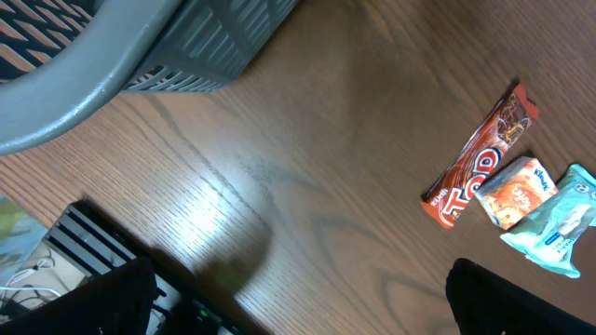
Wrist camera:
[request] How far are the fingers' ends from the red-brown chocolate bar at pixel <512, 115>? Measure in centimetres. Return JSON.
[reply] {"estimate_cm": 35.2}
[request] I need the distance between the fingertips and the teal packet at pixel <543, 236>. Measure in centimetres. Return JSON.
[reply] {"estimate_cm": 36.7}
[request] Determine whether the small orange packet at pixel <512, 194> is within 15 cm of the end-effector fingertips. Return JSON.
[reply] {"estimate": false}
